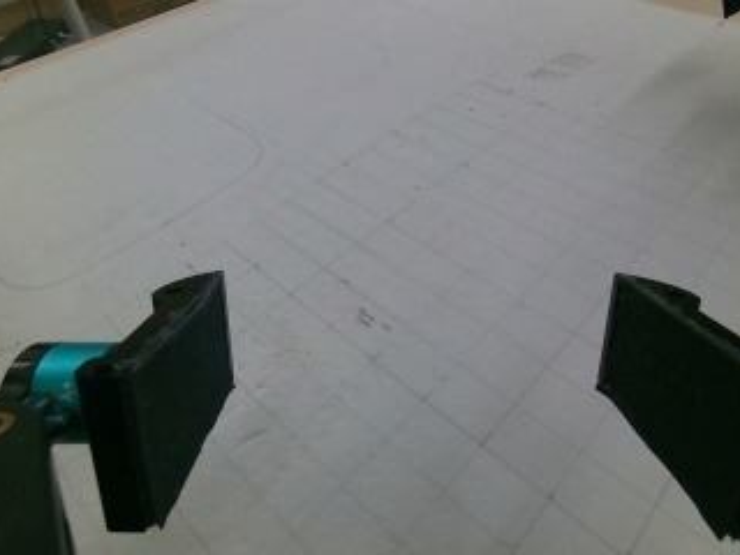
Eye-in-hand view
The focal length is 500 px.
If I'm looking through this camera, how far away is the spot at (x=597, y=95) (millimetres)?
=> 307 mm
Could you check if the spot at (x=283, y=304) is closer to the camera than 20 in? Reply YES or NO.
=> YES
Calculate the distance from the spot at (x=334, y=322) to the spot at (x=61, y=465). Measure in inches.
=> 4.0 in
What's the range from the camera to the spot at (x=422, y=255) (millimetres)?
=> 219 mm
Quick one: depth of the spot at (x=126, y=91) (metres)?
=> 0.336 m
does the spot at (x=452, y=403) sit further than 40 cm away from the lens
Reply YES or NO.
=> NO
